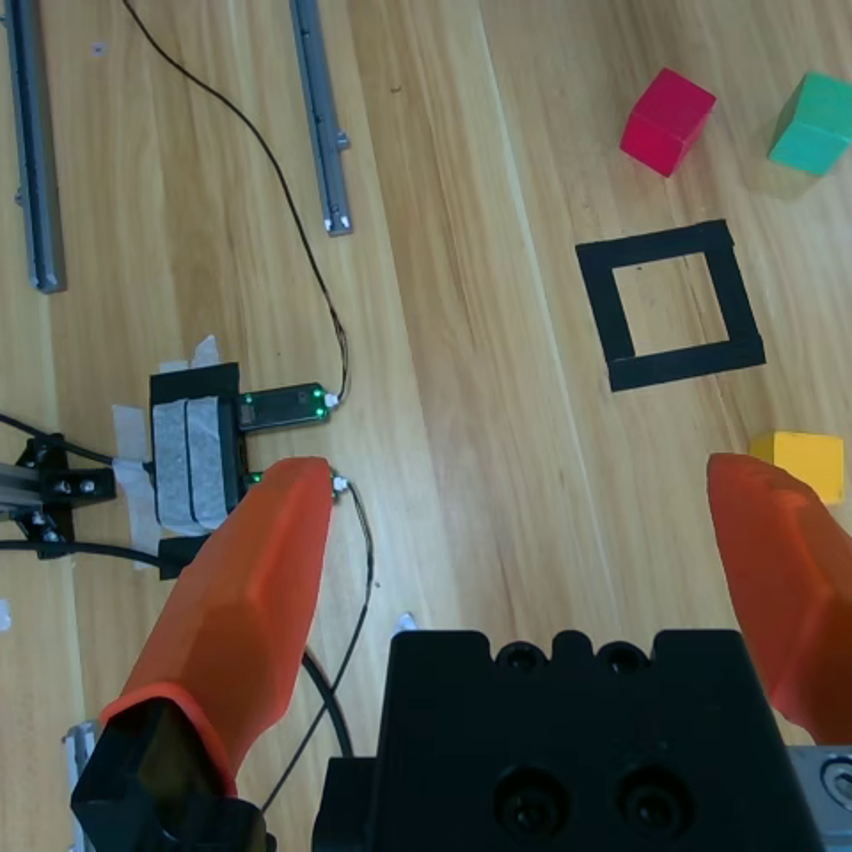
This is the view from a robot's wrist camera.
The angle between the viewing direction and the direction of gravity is 13 degrees.
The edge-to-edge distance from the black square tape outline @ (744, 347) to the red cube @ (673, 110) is 3 centimetres.
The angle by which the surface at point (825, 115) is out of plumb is 89 degrees.
